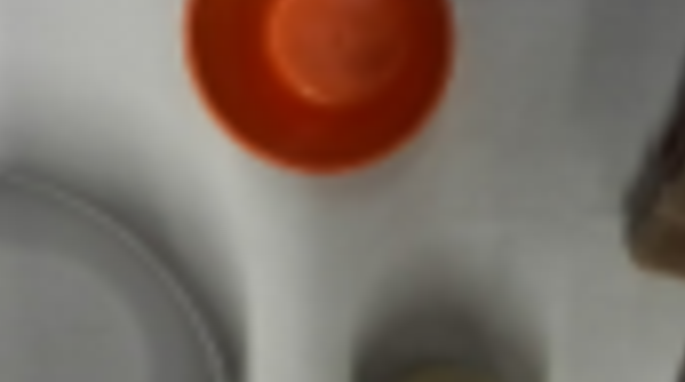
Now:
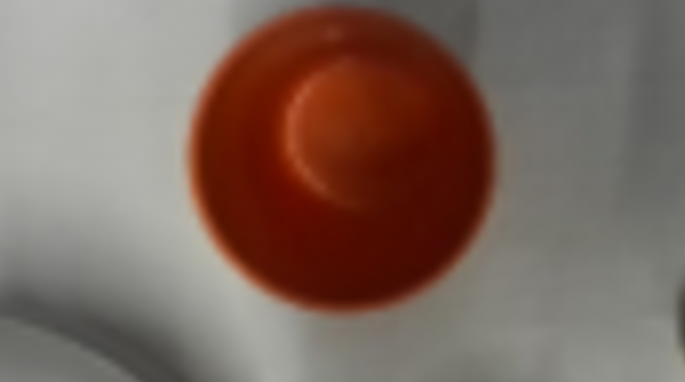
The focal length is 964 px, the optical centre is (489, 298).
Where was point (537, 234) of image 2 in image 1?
[497, 132]
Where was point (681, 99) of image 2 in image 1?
[630, 13]
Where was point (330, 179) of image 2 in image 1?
[310, 72]
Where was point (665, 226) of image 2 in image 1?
[612, 130]
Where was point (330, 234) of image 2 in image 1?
[308, 118]
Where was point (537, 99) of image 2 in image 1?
[500, 7]
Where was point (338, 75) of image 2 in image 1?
out of view
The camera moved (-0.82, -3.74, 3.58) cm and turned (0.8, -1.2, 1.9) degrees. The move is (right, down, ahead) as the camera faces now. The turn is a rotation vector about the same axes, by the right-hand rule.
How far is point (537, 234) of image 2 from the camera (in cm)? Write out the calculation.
Match in image 1: (497, 132)
Lens distortion: small
Corrected for the turn = (497, 132) rotated by (-0.8, 1.2, -1.9) degrees = (512, 145)
Parallax in y = 145 - 234 = -89 px
Pixels from centre = 145 - 298 = -153 px
Depth = (focal length * move down - pixels from centre * move ahead) / parallax = (964 * (-3.74) - (-153) * 3.58) / (-89) = (-3605.36 - (-547.74)) / (-89) = -3057.62 / (-89) = 34.4 cm
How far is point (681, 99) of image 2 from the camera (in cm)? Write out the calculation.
Match in image 1: (630, 13)
Lens distortion: small
Corrected for the turn = (630, 13) rotated by (-0.8, 1.2, -1.9) degrees = (641, 22)
Parallax in y = 22 - 99 = -77 px
Pixels from centre = 22 - 298 = -276 px
Depth = (focal length * move down - pixels from centre * move ahead) / parallax = (964 * (-3.74) - (-276) * 3.58) / (-77) = (-3605.36 - (-988.08)) / (-77) = -2617.28 / (-77) = 34.0 cm
